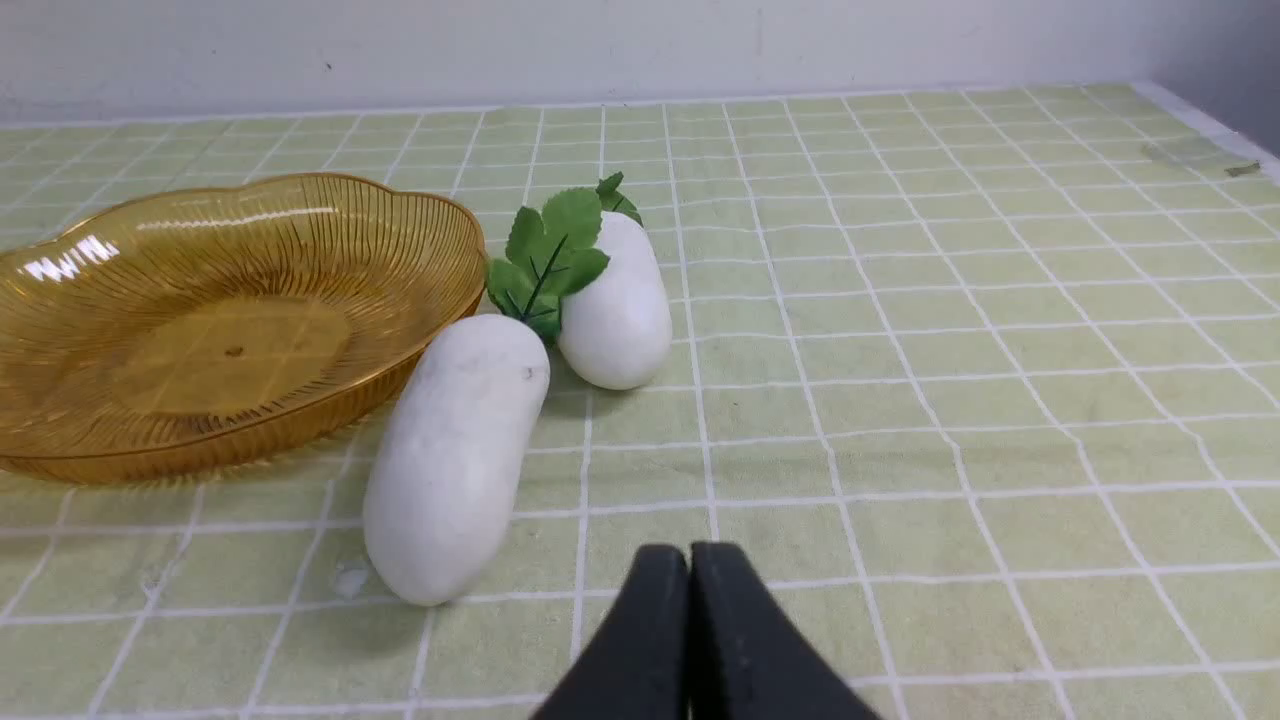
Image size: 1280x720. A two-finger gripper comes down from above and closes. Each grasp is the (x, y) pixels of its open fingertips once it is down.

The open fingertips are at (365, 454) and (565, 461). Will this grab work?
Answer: Yes

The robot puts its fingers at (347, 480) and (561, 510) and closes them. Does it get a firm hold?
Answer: Yes

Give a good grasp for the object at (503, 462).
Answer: [[370, 458], [556, 469]]

